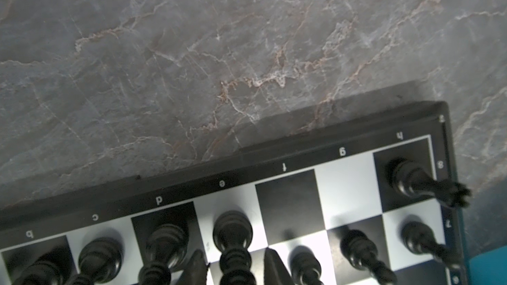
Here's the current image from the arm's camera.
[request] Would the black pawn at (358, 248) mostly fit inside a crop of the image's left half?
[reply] no
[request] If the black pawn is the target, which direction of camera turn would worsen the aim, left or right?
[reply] left
